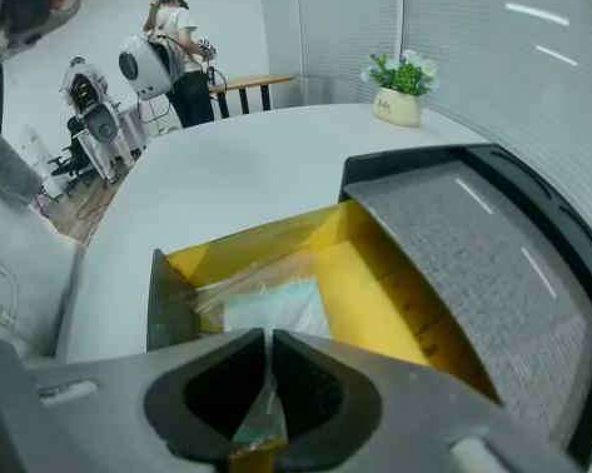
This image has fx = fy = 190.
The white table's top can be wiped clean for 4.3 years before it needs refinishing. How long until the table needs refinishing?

The table needs refinishing after 4.3 years.

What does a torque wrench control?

How tightly a bolt is turned

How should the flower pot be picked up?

Grip the pot, not the flowers

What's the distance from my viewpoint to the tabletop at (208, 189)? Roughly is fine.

222 millimeters

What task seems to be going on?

The gripper seems to be moving a plastic bag into or out of a box.

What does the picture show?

A gripper is over an open box with a yellow interior and a clear plastic bag inside, on a white table with a flower pot and people in the background.

